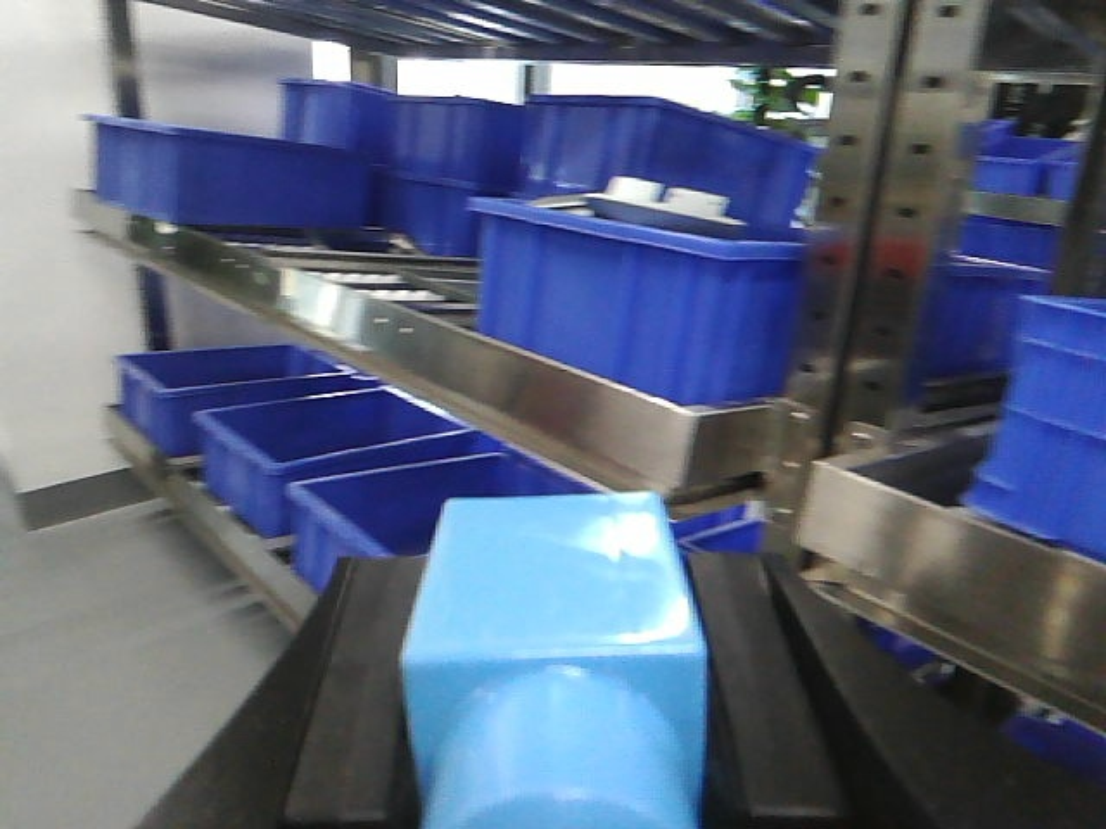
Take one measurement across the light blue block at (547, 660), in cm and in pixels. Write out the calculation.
Real span ≈ 3.1 cm
Opposite edges: (403, 660), (707, 660)
Span in pixels = 707 − 403 = 304 px
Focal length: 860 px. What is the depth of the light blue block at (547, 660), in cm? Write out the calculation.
Depth = focal length × real span ÷ span in pixels = 860 × 3.1 ÷ 304 = 8.8 cm
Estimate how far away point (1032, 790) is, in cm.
6.7
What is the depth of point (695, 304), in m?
0.795
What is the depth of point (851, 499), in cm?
69.2
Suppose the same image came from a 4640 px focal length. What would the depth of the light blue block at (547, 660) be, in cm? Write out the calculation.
Depth = focal length × real span ÷ span in pixels = 4640 × 3.1 ÷ 304 = 47.3 cm
